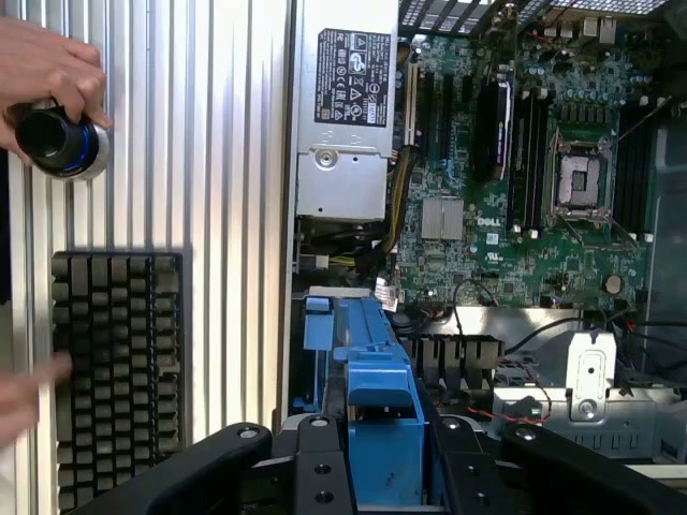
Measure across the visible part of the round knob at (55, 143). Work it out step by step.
True span ≈ 5.5 cm
Endpoints: (42, 171), (68, 120)
Span in the image = √((68 - 42)² + (171 - 120)²) = 57 px
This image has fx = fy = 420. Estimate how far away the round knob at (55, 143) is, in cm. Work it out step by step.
Depth = focal length · true span / span in the image = 420 · 5.5 / 57 = 40.5 cm
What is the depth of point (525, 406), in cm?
34.7
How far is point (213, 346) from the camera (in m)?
0.470
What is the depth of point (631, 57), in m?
0.466
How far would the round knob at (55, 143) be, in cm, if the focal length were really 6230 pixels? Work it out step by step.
Depth = focal length · true span / span in the image = 6230 · 5.5 / 57 = 601.1 cm
